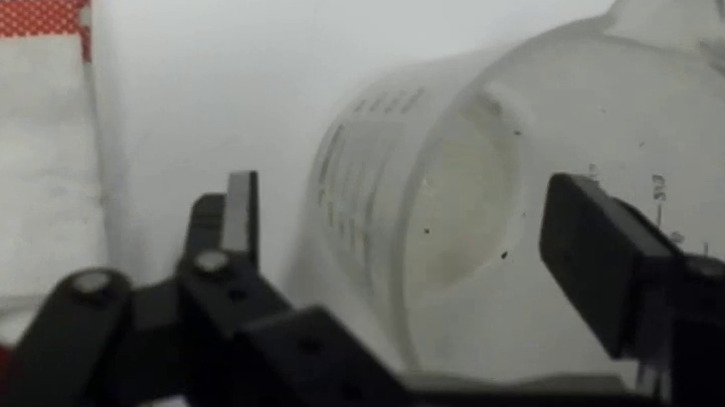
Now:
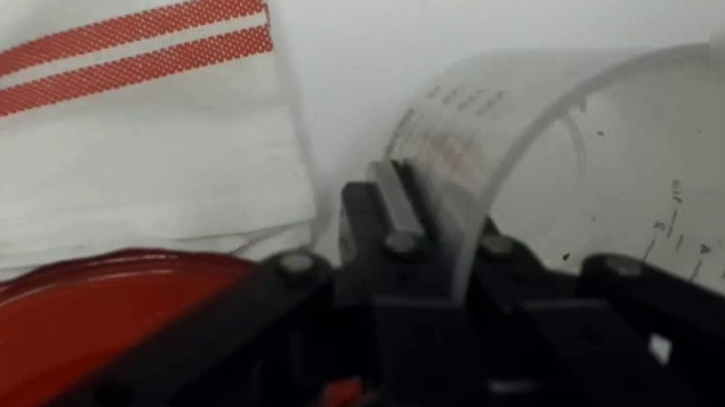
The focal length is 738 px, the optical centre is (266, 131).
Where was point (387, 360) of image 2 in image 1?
on the gripper
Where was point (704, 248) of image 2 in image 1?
out of view
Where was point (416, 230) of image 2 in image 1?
on the gripper
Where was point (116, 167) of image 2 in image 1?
out of view
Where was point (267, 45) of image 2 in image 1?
[70, 25]
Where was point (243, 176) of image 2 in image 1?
[6, 212]
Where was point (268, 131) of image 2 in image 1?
[55, 151]
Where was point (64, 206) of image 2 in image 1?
out of view
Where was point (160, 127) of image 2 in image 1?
out of view
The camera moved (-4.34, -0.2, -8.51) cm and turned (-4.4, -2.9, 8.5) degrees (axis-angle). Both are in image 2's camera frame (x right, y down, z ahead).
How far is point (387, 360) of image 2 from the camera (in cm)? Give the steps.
In image 1: it moves with the camera, so can't triangulate
Depth by eye ≈ 9.4 cm
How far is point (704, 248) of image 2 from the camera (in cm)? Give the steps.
In image 1: out of view, so can't triangulate
Depth by eye ≈ 19.4 cm
